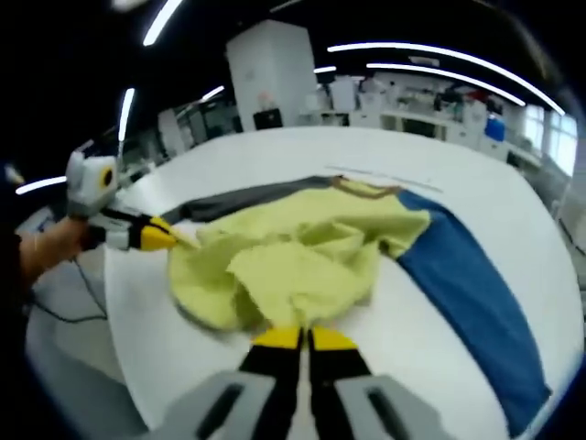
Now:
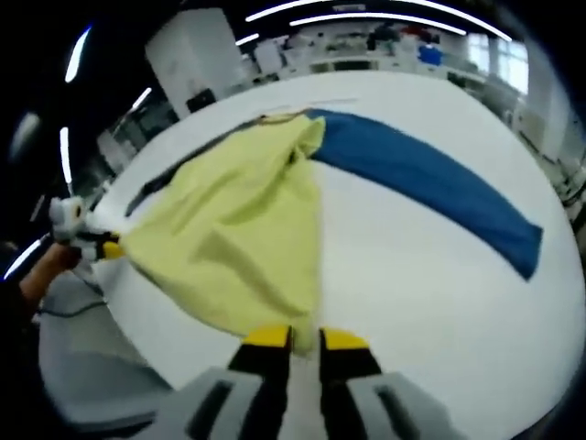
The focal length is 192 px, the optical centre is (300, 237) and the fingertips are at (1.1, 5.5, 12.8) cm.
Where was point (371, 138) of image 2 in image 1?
[457, 253]
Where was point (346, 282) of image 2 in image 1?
out of view
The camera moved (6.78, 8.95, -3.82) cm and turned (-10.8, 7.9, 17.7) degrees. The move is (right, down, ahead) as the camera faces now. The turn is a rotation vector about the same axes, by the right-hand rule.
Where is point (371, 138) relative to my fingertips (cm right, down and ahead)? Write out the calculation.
Same point in image 1: (457, 253)
Lens distortion: too large to triangulate
Depth: about 22.9 cm
Right of the camera: about 9.8 cm
Down from the camera: about -13.7 cm
Offset = (right, down, depth) - fingertips = (9.8, -13.7, 22.9) - (1.1, 5.5, 12.8) = (8.7, -19.2, 10.1) cm
Between the fingers? no
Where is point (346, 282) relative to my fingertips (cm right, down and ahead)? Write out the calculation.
Same point in image 1: out of view, so can't triangulate
Depth: about 13.4 cm
Right of the camera: about 3.3 cm
Down from the camera: about 3.3 cm
Offset = (right, down, depth) - fingertips = (3.3, 3.3, 13.4) - (1.1, 5.5, 12.8) = (2.2, -2.2, 0.6) cm
Between the fingers? no
